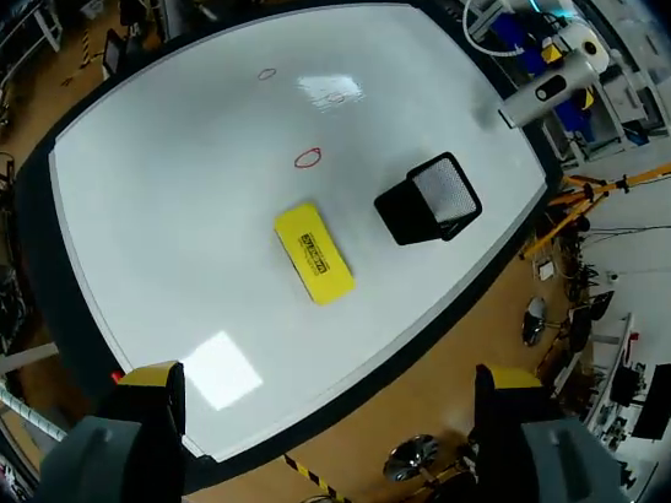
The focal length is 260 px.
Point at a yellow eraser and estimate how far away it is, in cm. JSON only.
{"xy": [301, 228], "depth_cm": 28.0}
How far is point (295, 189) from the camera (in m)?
0.307
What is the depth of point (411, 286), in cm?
33.3
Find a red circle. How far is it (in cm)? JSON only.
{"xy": [314, 151], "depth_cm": 31.6}
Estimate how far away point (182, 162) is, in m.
0.276
